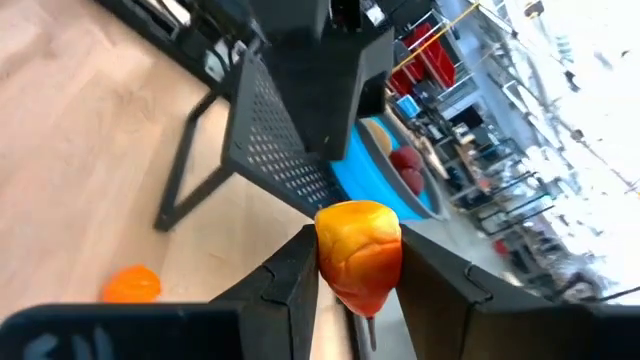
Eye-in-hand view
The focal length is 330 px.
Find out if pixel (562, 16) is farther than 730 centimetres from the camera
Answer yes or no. No.
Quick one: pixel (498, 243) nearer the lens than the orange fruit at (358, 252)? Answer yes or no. No.
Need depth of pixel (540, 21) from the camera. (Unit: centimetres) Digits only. 452.2
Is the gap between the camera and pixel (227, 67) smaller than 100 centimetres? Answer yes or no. Yes.
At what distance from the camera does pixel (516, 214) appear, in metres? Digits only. 5.211
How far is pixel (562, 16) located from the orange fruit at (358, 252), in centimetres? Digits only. 561.5
